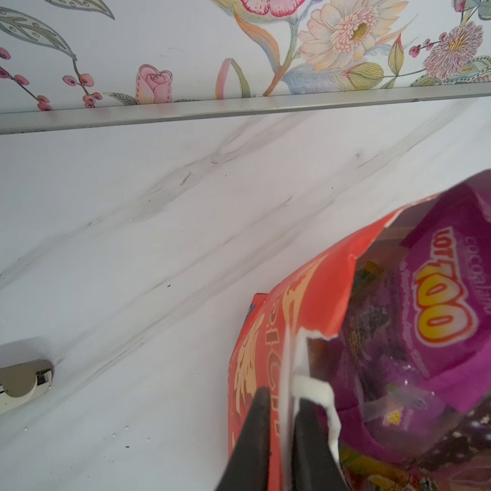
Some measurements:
[request] How much space is there between your fingertips and the small beige stapler located at 21,382?
[reply] 286 millimeters
